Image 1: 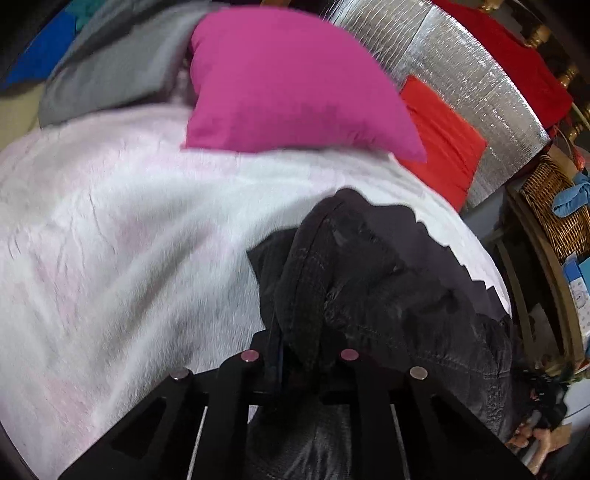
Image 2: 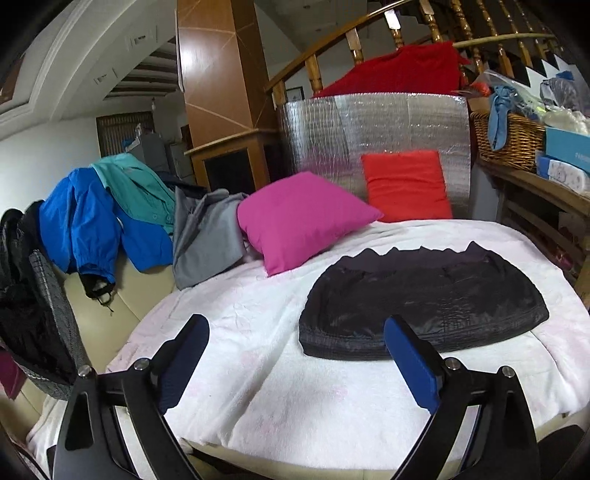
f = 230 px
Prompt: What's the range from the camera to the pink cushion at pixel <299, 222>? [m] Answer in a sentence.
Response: The camera is 0.665 m from the pink cushion at pixel <299, 222>.

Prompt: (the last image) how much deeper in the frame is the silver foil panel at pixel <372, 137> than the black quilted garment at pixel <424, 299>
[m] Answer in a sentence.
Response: It's 0.659 m deeper.

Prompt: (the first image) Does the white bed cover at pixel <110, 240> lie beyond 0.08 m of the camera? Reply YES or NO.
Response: YES

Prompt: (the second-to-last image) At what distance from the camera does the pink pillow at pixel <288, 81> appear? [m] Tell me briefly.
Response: About 0.218 m.

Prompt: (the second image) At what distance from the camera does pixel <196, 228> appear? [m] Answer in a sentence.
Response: The depth is 0.777 m.

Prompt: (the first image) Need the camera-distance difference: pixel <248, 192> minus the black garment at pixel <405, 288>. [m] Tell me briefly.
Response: Roughly 0.046 m farther from the camera.

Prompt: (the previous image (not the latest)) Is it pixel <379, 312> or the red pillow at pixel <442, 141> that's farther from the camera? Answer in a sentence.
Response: The red pillow at pixel <442, 141> sits farther back.

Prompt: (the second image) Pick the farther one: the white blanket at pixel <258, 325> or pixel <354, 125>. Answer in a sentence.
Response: It's pixel <354, 125>.

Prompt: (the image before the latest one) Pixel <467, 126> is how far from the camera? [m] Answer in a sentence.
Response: I'd say 0.564 m.

